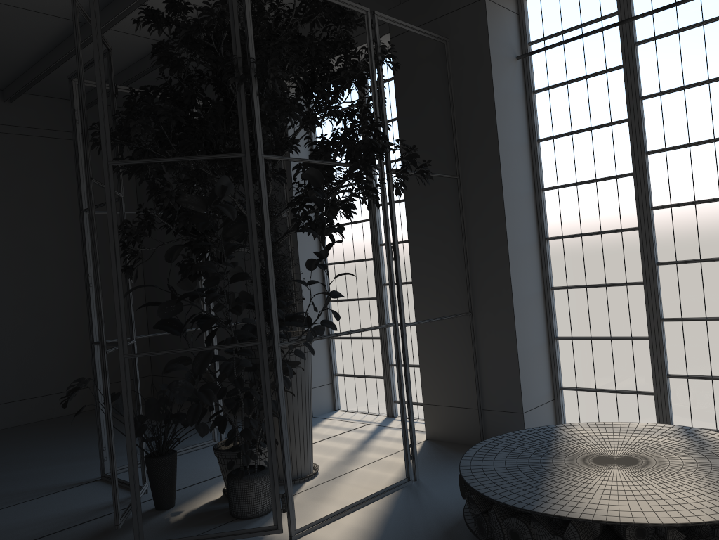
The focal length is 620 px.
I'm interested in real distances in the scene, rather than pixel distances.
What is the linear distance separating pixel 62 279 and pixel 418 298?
5.41m

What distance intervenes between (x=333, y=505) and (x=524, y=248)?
251 centimetres

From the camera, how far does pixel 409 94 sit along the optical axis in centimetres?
550

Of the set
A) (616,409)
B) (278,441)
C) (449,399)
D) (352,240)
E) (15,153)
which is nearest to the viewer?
(278,441)

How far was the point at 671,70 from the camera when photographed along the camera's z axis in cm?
457

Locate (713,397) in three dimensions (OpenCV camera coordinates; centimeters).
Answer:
(255, 92, 448)

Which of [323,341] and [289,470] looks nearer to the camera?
[289,470]

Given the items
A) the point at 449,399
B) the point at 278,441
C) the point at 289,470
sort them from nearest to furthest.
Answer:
the point at 289,470 < the point at 278,441 < the point at 449,399

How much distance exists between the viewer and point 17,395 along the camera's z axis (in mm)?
7960

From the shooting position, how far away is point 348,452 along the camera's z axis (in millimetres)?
5364

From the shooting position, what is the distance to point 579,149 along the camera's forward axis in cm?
507

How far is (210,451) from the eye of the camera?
19.0ft

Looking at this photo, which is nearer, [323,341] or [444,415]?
[444,415]

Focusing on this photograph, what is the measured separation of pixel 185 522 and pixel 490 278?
2.88m

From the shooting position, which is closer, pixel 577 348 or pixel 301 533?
pixel 301 533

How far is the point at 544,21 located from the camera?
5.21 metres

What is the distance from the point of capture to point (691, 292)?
4.55 m

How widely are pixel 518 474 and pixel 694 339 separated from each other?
210 cm

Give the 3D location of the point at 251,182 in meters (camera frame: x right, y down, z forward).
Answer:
(-0.63, -0.51, 3.62)

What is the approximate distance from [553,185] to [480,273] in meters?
0.98

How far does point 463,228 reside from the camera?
5.16 metres

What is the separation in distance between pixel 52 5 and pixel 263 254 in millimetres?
4079

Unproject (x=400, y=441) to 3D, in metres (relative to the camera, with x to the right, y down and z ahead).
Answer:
(0.37, 1.53, 5.57)
